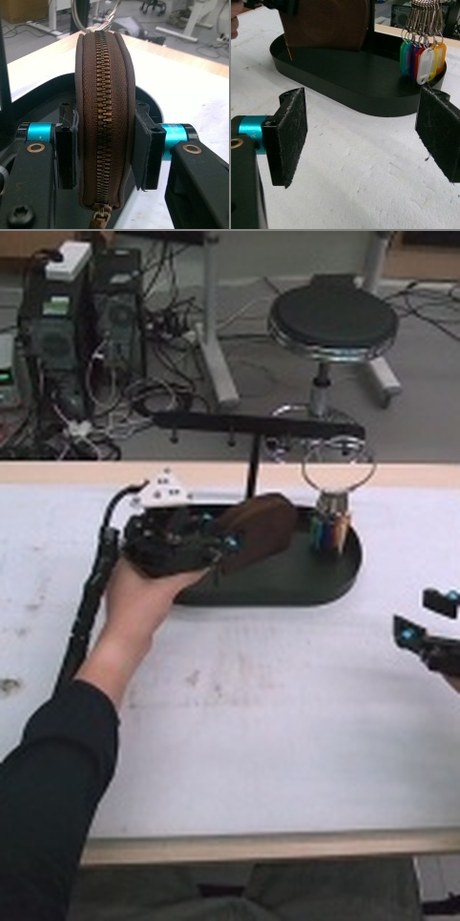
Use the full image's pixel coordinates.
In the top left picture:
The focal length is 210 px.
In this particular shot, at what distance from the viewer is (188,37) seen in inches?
97.92

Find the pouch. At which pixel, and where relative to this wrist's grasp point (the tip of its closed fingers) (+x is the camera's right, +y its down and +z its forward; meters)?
[103,118], offset (0.002, -0.006, -0.023)

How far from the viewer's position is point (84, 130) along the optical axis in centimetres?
9.1

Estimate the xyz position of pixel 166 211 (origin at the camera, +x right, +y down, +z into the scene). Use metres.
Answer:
(0.045, 0.086, 0.192)

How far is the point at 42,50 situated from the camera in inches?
16.28

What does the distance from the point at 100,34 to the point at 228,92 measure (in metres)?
0.328

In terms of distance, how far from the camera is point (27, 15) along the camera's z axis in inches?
86.35

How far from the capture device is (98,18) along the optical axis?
2428 millimetres

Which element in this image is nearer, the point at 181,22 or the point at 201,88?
the point at 201,88

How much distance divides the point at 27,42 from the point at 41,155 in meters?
2.089

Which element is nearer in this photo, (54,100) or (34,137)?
(34,137)

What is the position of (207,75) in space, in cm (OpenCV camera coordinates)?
(17.0, -7.2, 41.4)

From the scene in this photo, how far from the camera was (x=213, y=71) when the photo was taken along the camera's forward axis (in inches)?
17.69

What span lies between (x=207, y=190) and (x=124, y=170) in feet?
0.155

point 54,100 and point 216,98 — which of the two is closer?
point 54,100

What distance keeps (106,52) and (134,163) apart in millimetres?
54

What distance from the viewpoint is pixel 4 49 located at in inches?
6.29

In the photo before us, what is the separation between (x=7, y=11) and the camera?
205.8 centimetres
